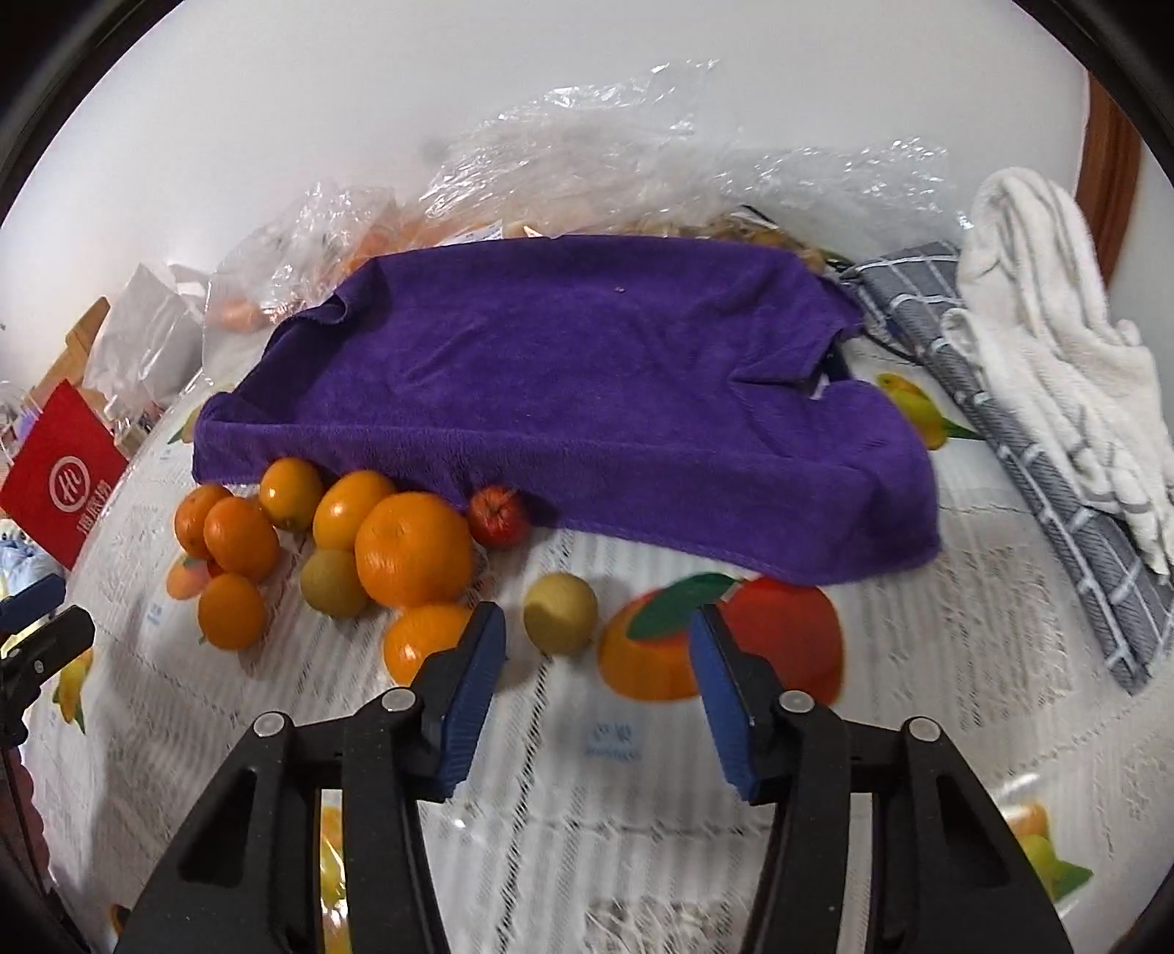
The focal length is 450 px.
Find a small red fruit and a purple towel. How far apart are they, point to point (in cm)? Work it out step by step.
Small red fruit: at (497, 515), depth ≈ 15.3 cm
Purple towel: at (573, 396), depth ≈ 21.2 cm
Offset across the image ≈ 5.9 cm
Depth offset = 21.2 − 15.3 = 5.9 cm
Straight-line distance = √(offset across the image² + depth offset²) = √(5.9² + 5.9²) = 8.3 cm
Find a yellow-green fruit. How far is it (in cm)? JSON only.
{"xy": [559, 613], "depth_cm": 13.1}
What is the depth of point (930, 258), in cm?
23.0
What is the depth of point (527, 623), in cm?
13.4
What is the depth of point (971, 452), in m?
0.179
